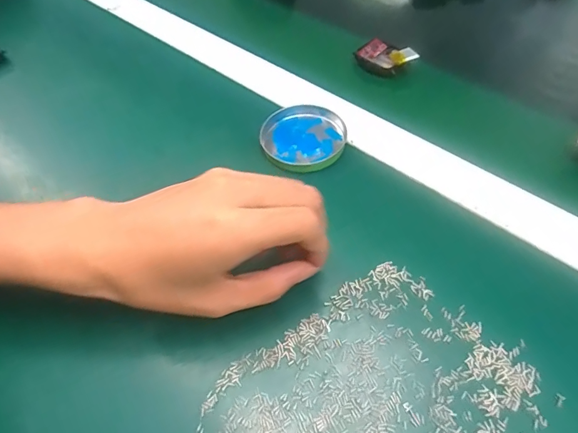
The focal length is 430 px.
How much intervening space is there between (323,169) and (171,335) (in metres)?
0.158

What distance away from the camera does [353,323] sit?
254 millimetres

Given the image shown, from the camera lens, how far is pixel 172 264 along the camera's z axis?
20.7cm

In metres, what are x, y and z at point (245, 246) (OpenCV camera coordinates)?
(-0.021, 0.014, 0.205)

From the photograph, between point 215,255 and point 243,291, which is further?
point 243,291

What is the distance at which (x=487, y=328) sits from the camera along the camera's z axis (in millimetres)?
250

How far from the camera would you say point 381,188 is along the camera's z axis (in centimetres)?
31.5

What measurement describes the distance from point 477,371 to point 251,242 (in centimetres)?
14.3

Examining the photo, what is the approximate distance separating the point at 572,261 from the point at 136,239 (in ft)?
0.851

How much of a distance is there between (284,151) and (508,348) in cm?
20.2

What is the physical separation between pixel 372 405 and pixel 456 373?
1.95 inches

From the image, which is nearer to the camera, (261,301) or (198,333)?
(261,301)

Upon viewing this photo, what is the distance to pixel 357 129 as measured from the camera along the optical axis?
354 millimetres

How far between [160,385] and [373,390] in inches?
4.70

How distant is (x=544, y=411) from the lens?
221 mm

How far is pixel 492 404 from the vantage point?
22.5 centimetres

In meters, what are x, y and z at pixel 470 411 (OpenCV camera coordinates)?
(0.094, 0.100, 0.223)

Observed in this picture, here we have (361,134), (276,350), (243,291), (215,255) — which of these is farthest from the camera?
(361,134)

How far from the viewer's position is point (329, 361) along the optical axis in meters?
0.243

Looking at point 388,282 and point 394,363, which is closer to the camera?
point 394,363

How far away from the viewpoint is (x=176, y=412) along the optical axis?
239 mm

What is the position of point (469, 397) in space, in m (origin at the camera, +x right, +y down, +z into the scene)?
(0.095, 0.095, 0.227)

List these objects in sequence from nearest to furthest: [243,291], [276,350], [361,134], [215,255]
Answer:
[215,255] < [243,291] < [276,350] < [361,134]
